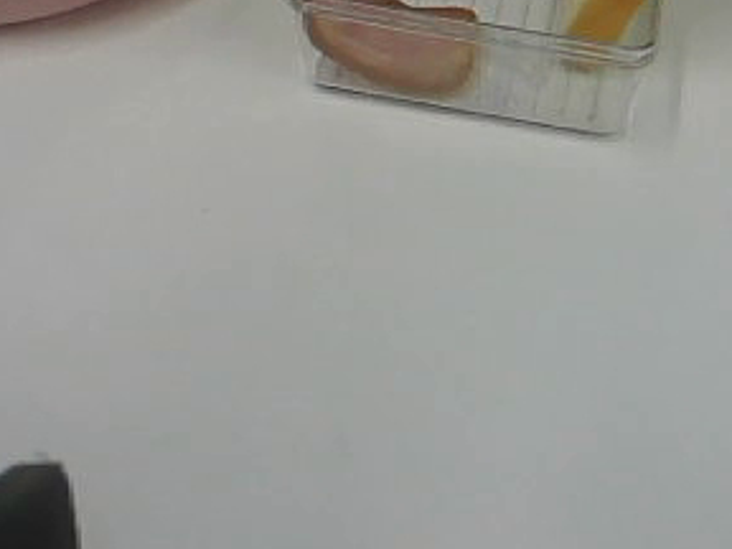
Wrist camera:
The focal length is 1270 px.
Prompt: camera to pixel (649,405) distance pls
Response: 0.400 m

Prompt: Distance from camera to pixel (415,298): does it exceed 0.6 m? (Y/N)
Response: N

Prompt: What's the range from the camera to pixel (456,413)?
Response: 0.400 m

